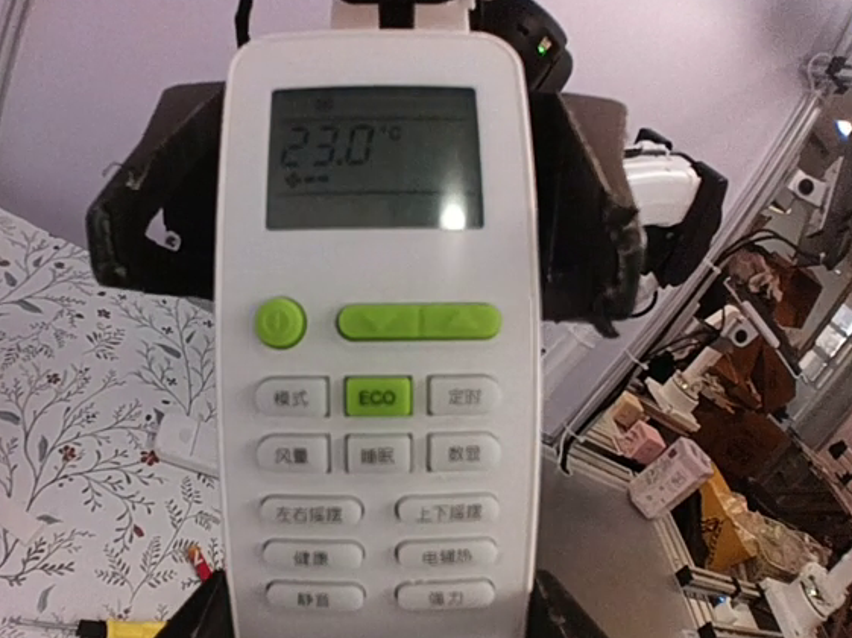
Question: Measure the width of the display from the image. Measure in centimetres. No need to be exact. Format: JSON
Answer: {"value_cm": 4}

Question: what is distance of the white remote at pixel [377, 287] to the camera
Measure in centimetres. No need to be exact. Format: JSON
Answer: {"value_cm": 8}

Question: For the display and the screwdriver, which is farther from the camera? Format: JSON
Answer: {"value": "screwdriver"}

